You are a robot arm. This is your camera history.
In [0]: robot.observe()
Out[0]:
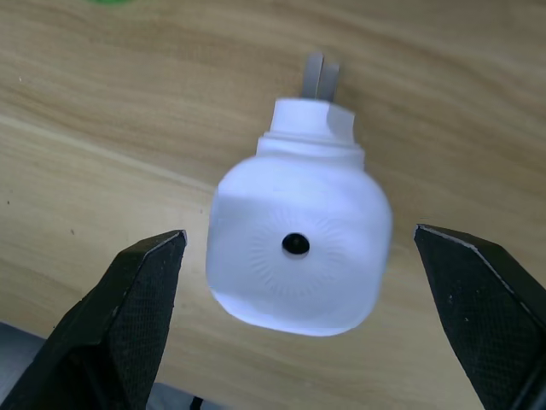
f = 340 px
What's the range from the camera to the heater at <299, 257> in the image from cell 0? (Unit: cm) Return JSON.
{"estimate_cm": 9.3}
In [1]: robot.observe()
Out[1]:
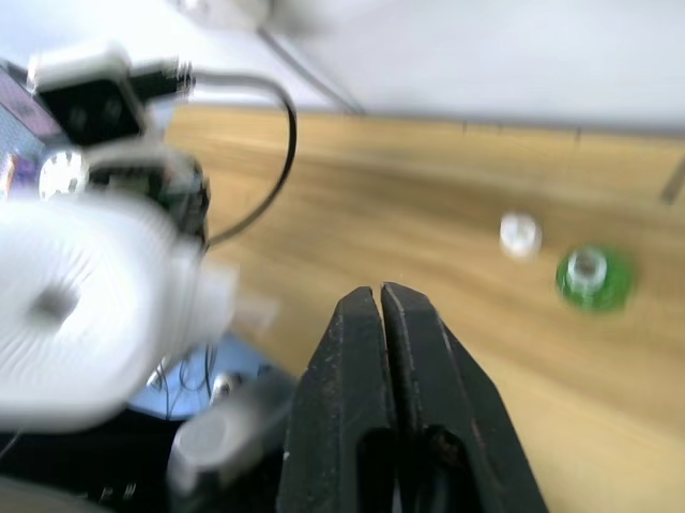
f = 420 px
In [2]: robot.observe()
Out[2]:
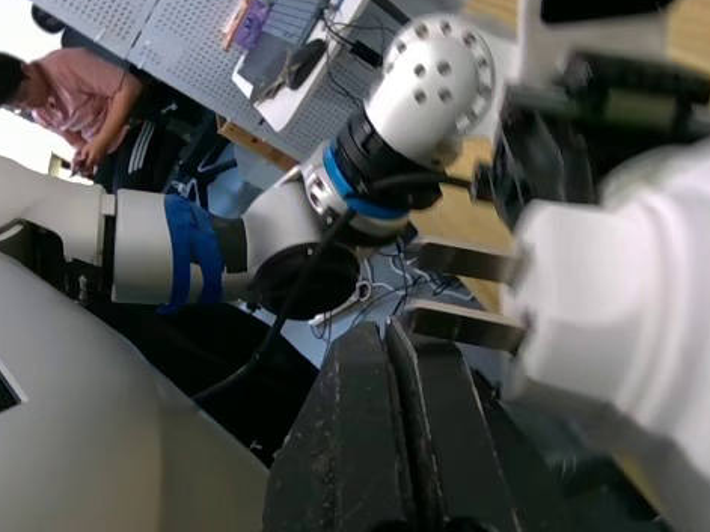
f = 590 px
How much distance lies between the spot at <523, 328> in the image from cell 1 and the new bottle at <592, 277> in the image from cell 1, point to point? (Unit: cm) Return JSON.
{"estimate_cm": 6.5}
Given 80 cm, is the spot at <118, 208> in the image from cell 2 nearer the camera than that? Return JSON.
{"estimate": true}
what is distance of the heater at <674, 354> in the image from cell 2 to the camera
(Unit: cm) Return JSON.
{"estimate_cm": 7.6}
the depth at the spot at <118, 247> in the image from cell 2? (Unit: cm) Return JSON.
{"estimate_cm": 31.9}
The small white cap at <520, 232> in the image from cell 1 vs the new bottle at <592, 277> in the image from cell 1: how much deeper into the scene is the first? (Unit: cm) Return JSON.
{"estimate_cm": 4.8}
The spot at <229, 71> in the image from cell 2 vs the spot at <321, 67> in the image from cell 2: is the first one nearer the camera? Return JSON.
{"estimate": false}
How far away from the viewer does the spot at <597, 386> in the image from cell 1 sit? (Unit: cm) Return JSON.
{"estimate_cm": 28.0}
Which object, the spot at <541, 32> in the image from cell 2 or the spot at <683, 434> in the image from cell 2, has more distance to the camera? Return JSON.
{"estimate": "spot at <541, 32> in the image from cell 2"}
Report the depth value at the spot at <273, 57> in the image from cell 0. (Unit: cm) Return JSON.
{"estimate_cm": 13.0}
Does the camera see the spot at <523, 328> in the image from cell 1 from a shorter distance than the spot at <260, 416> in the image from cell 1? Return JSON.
{"estimate": true}
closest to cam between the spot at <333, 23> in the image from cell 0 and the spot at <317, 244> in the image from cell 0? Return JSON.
{"estimate": "spot at <317, 244> in the image from cell 0"}
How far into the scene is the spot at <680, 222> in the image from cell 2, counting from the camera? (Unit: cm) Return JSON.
{"estimate_cm": 8.1}
